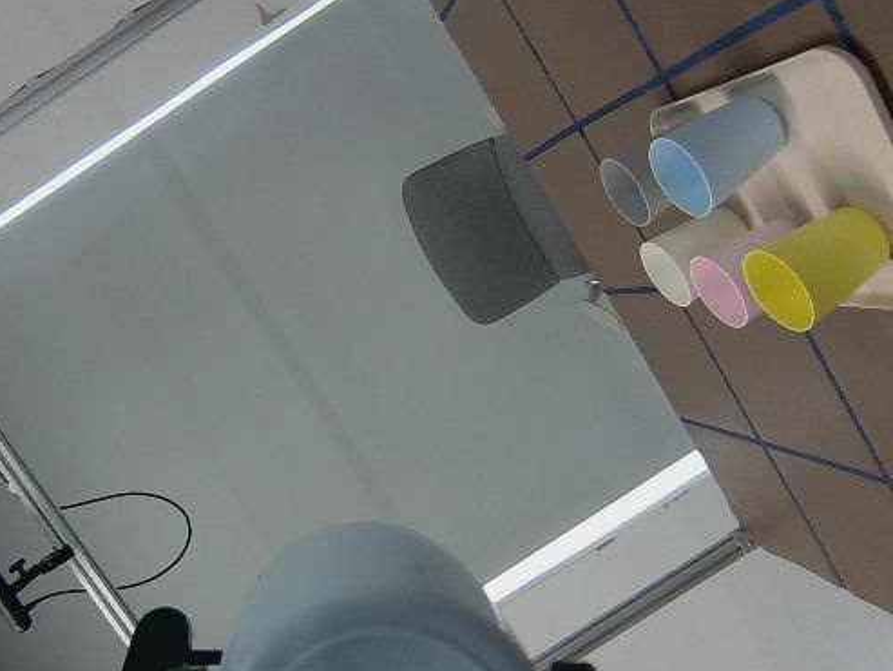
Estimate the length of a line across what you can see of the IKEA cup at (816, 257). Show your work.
Real size: about 6.7 cm
Edge pixels: (802, 227), (839, 303)
Apparent size = sqrt((839 - 802)^2 + (303 - 227)^2) = 85 px
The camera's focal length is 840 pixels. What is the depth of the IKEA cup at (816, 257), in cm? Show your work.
Distance = focal length * real size / apparent size = 840 * 6.7 / 85 = 66.2 cm
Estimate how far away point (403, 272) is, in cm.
220.6
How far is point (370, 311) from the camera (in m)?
2.217
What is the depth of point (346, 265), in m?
2.201
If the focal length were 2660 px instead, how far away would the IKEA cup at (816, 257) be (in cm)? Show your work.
Distance = focal length * real size / apparent size = 2660 * 6.7 / 85 = 209.7 cm
